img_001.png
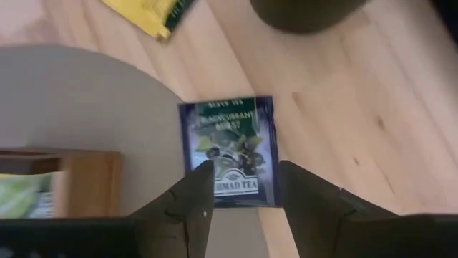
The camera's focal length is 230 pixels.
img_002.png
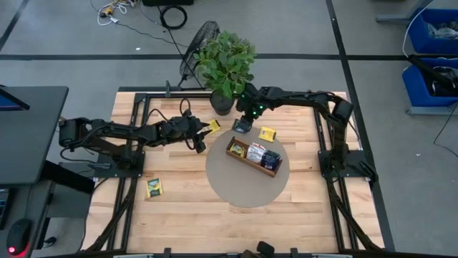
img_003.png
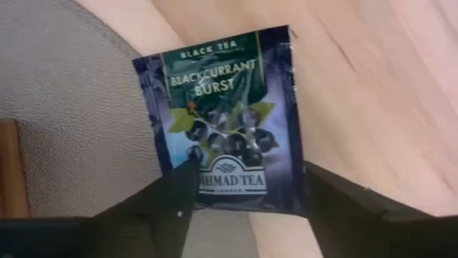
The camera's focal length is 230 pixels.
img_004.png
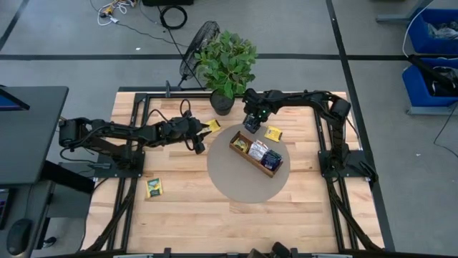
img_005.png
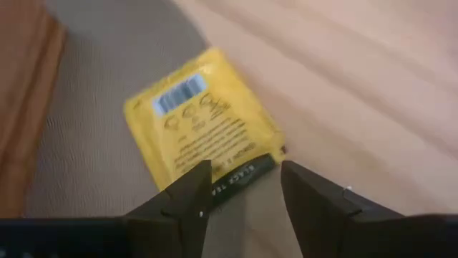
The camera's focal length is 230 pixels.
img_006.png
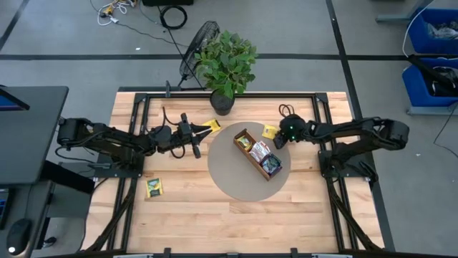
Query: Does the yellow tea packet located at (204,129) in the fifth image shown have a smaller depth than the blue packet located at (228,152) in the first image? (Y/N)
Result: Y.
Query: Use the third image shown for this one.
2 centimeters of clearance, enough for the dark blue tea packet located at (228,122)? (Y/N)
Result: N.
